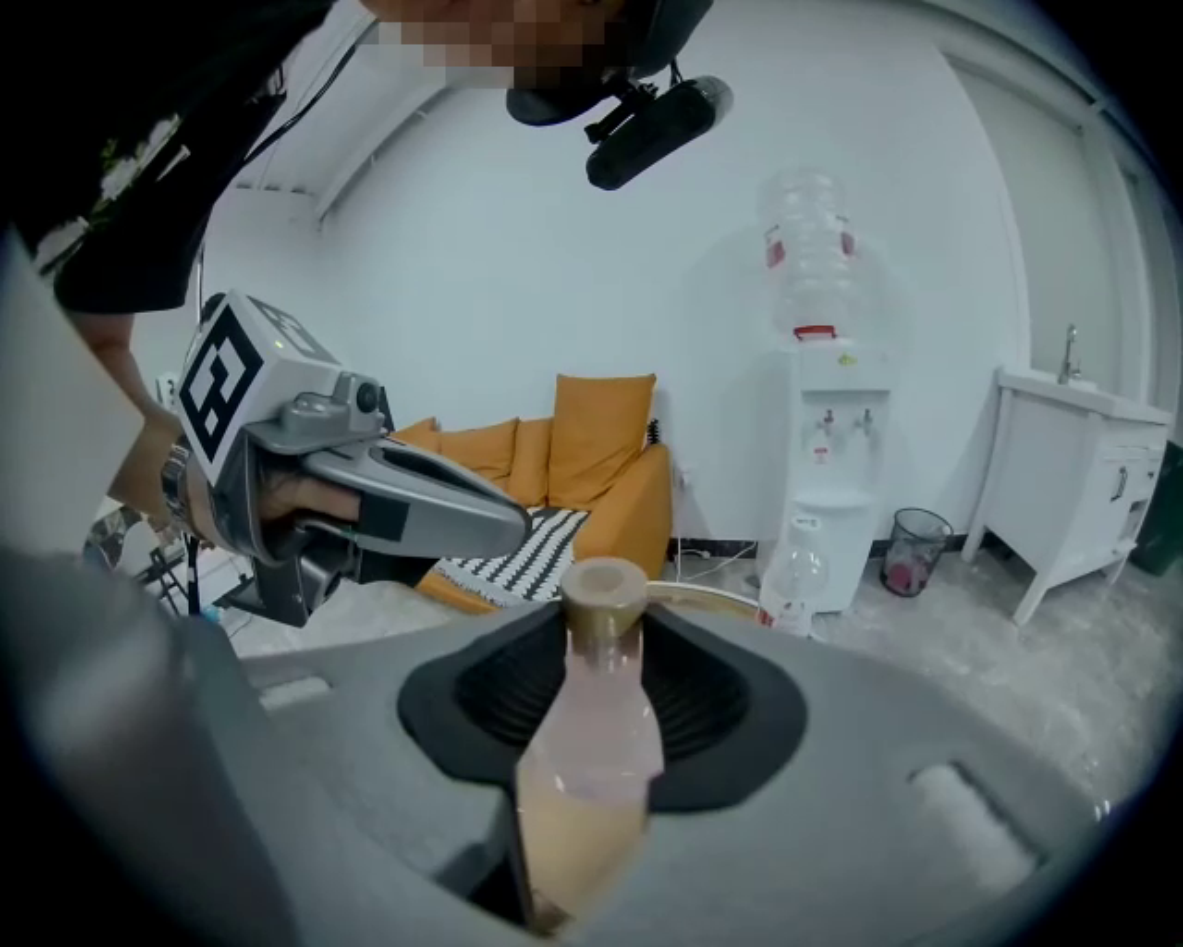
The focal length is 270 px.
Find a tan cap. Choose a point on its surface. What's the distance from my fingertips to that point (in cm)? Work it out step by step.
Where the fingertips would meet: at (575, 599), depth ≈ 10.7 cm
Tan cap: at (605, 592), depth ≈ 9.8 cm
Forward = object depth - fingertip depth = 9.8 - 10.7 = -0.9 cm
Right of the fingertips ≈ 1.2 cm
Down from the fingertips ≈ -0.7 cm
Straight-line distance = √(forward² + right² + down²) = √((-0.9)² + 1.2² + (-0.7)²) = 1.7 cm
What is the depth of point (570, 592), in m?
0.098
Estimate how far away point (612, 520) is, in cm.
56.8
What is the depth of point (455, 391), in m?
1.410
